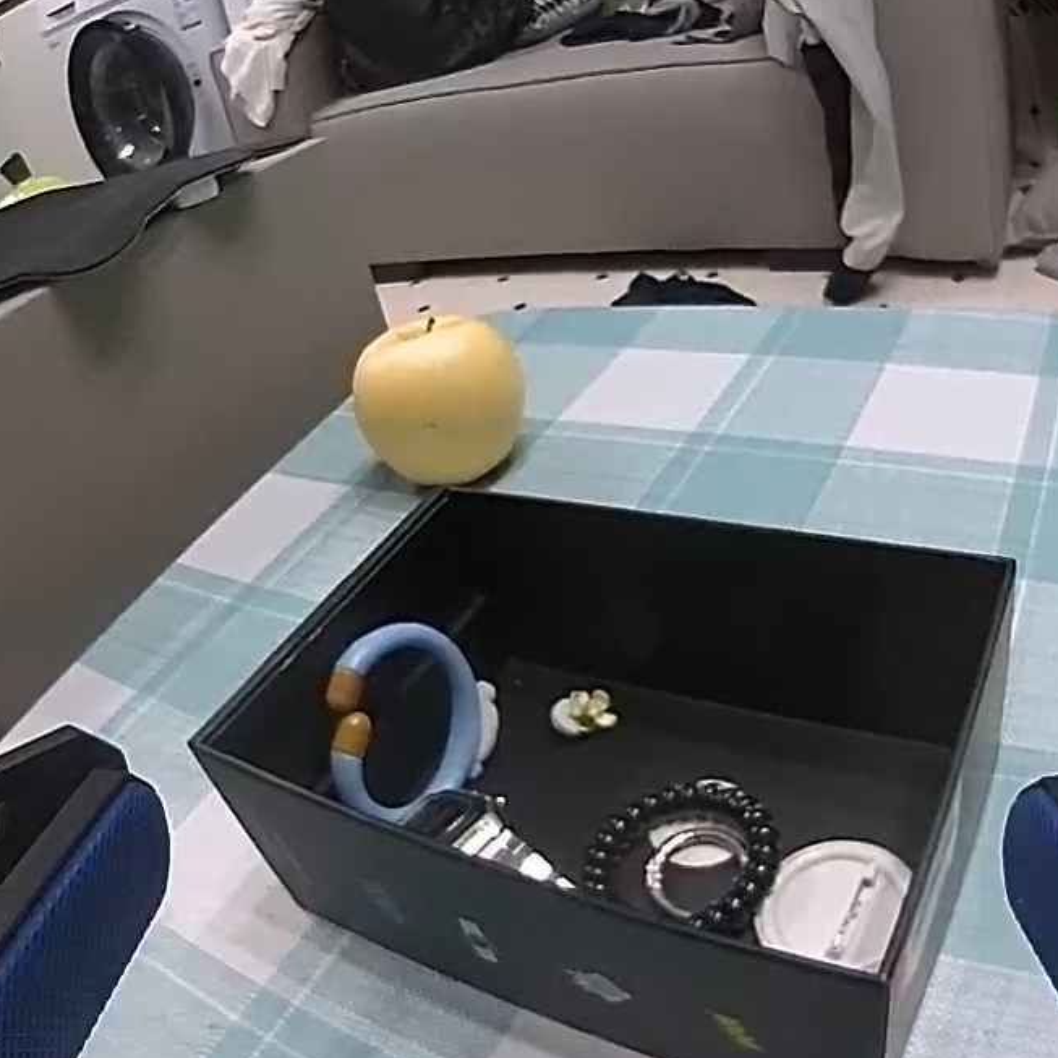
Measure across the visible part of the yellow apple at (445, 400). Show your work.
Physical size ≈ 7.5 cm
Endpoints: (351, 391), (524, 408)
Size in pixels = √((524 − 351)² + (408 − 391)²) = 174 px
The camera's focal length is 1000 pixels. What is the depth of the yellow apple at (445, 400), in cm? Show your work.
Distance from the camera = focal length × physical size / size in pixels = 1000 × 7.5 / 174 = 43.1 cm
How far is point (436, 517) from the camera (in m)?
0.301
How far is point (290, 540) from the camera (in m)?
0.440
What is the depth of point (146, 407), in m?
0.484
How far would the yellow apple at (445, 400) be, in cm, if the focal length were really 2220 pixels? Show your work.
Distance from the camera = focal length × physical size / size in pixels = 2220 × 7.5 / 174 = 95.7 cm
